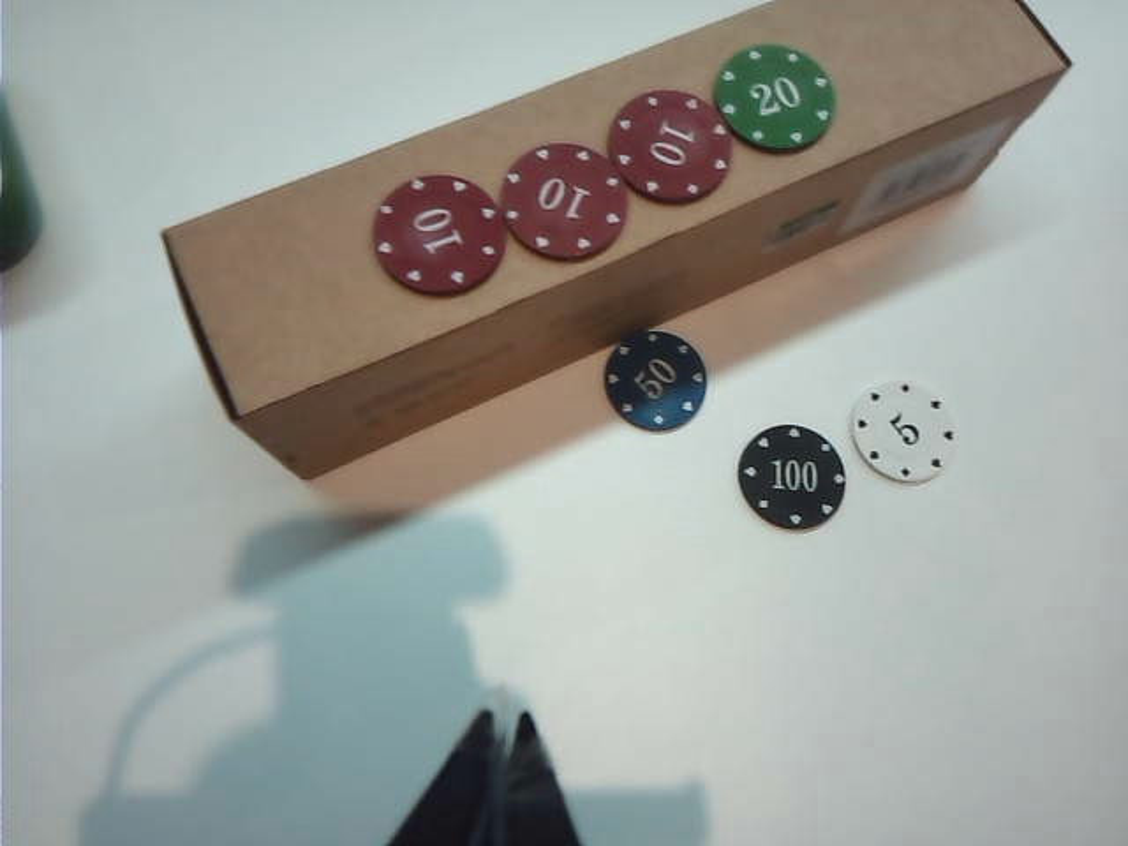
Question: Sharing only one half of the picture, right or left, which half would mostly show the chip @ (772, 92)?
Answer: right

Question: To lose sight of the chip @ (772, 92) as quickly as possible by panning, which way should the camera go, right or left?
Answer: left

